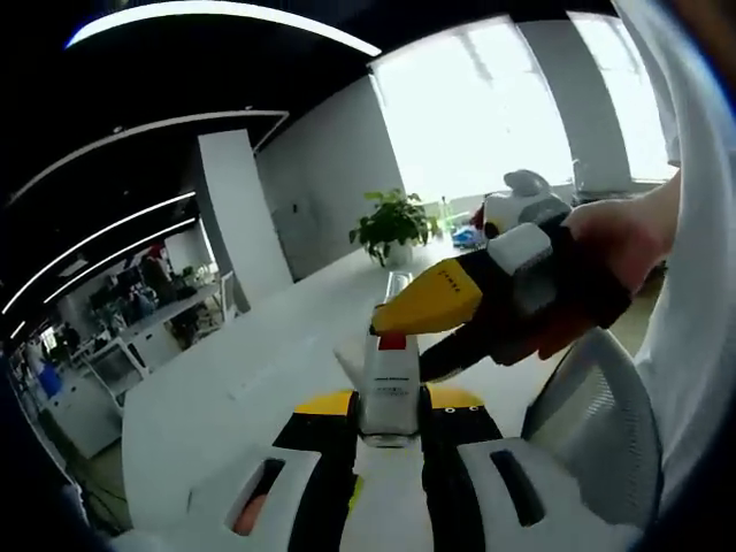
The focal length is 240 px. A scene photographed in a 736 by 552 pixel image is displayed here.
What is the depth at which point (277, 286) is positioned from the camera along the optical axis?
9.985 feet

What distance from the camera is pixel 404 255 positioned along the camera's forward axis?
1090 mm

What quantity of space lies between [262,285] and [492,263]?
3.13 meters

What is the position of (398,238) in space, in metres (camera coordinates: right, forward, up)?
(0.108, 1.024, 0.155)

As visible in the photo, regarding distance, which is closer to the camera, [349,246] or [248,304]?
[248,304]

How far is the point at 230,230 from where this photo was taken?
8.263ft

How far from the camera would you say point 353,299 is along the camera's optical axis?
0.89 meters

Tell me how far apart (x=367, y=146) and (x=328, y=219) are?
116.4 cm

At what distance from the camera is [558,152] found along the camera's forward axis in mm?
1496

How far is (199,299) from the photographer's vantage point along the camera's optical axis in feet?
6.74

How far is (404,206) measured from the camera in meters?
1.05

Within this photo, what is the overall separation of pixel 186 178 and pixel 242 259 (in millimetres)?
2487

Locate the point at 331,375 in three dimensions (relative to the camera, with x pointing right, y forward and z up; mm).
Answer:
(-91, 502, -222)

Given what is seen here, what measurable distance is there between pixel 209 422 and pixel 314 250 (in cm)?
338.7

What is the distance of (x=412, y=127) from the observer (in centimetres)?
221.1

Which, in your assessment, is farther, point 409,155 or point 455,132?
point 409,155

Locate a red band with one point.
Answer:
[392, 342]

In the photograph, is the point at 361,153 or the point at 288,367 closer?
the point at 288,367
